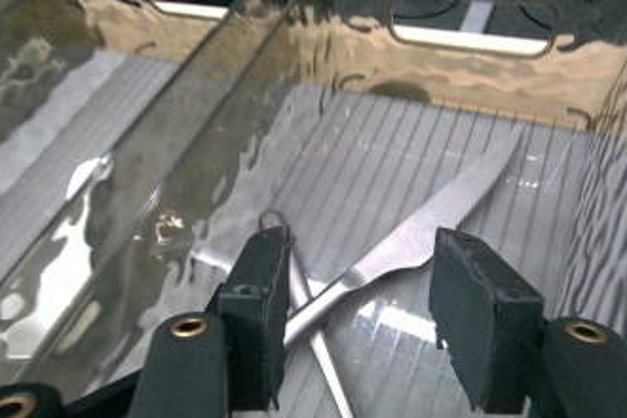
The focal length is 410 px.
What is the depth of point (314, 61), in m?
0.25
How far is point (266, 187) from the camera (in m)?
0.23
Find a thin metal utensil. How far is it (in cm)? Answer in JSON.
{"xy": [268, 213], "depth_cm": 22.4}
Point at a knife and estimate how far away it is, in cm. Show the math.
Location: (403, 251)
Opposite edges: (397, 228), (425, 261)
Size in the image = sqrt((425 - 397)**2 + (261 - 228)**2) = 43 px
True size ~ 2.1 cm
Distance from the camera = focal length * true size / size in the image = 410 * 2.1 / 43 = 20.0 cm
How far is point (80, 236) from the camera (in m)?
0.16
